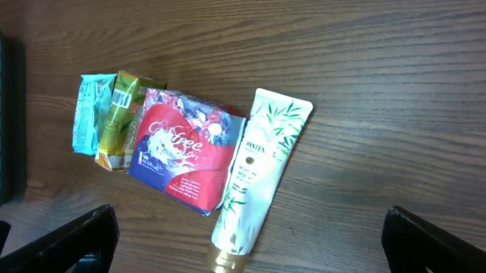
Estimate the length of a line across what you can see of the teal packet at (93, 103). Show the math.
Actual size ≈ 12.6 cm
Edges: (85, 153), (99, 75)
Size in pixels = √((99 − 85)² + (153 − 75)²) = 79 px
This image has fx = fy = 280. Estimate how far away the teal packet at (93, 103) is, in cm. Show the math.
Depth = focal length × actual size ÷ size in pixels = 280 × 12.6 ÷ 79 = 44.7 cm
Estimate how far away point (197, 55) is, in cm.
38.7
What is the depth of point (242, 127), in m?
0.32
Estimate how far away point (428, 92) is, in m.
0.27
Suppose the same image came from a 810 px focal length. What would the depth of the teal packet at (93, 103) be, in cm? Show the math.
Depth = focal length × actual size ÷ size in pixels = 810 × 12.6 ÷ 79 = 129.2 cm
